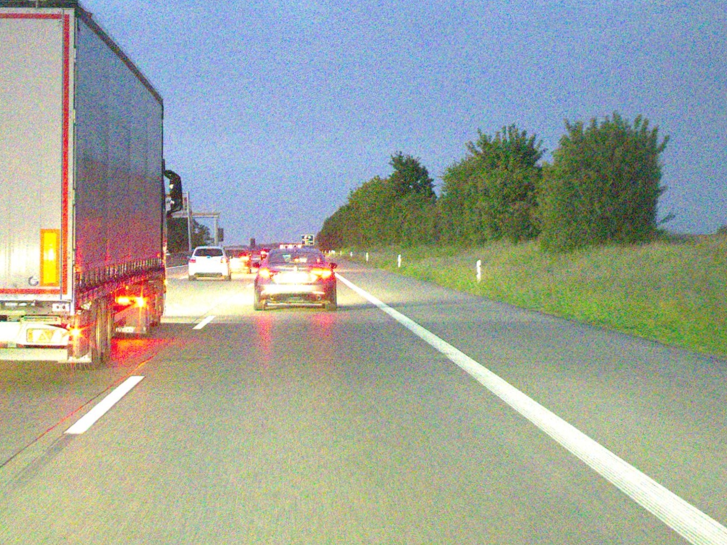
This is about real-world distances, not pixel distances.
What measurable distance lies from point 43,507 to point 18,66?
758 centimetres

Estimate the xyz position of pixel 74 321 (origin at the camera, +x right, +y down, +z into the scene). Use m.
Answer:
(-2.71, 0.46, 17.57)

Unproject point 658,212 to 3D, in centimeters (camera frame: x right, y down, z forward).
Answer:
(1053, -215, 6754)

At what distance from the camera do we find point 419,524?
10.2 meters

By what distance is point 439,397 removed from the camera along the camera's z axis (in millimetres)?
18360

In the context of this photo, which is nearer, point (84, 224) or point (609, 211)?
point (84, 224)

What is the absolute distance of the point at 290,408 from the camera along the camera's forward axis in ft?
56.7

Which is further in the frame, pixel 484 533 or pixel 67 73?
pixel 67 73

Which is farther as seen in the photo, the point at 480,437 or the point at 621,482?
the point at 480,437

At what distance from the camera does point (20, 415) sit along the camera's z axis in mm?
16357

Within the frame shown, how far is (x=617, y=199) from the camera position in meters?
67.1

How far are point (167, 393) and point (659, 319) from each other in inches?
625

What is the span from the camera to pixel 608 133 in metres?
69.2

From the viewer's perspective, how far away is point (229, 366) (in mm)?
22579

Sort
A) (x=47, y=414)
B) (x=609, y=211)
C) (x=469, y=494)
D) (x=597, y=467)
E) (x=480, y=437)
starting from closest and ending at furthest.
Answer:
(x=469, y=494), (x=597, y=467), (x=480, y=437), (x=47, y=414), (x=609, y=211)

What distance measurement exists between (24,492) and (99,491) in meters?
0.45

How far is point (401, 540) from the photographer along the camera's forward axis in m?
9.61

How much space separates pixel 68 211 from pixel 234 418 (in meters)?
2.64

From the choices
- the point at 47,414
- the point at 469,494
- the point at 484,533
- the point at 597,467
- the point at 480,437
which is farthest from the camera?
the point at 47,414

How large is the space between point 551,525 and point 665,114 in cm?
6007

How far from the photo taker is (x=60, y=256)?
687 inches

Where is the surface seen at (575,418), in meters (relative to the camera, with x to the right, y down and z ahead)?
(1.83, 1.25, 16.27)

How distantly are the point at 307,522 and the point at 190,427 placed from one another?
17.3 ft
